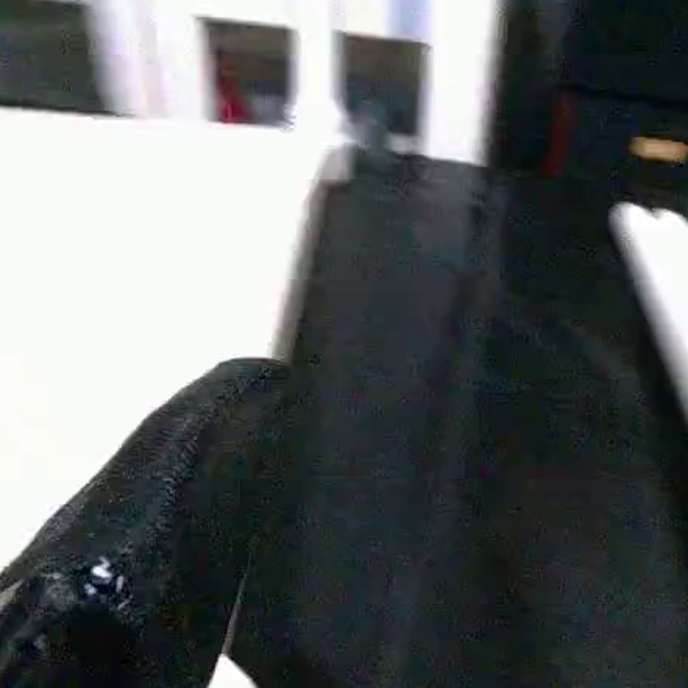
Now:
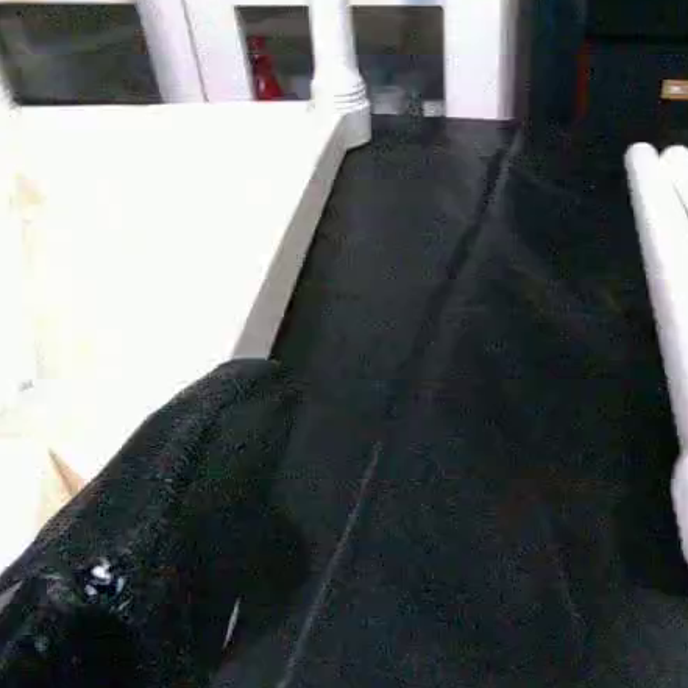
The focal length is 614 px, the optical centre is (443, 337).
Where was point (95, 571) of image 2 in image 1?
on the gripper
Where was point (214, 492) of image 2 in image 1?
on the gripper
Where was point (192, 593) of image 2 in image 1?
on the gripper
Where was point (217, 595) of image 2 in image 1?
on the gripper
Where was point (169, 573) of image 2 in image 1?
on the gripper
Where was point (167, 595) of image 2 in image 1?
on the gripper
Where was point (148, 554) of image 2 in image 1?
on the gripper
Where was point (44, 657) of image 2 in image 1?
on the gripper
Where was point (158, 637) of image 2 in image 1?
on the gripper
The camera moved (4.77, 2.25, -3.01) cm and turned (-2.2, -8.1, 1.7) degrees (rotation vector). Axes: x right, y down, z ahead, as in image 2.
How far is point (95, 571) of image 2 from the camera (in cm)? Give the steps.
Match in image 1: it moves with the camera, so can't triangulate
Estimated depth ≈ 5.7 cm
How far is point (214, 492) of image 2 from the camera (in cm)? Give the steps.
Match in image 1: it moves with the camera, so can't triangulate
Estimated depth ≈ 7.3 cm
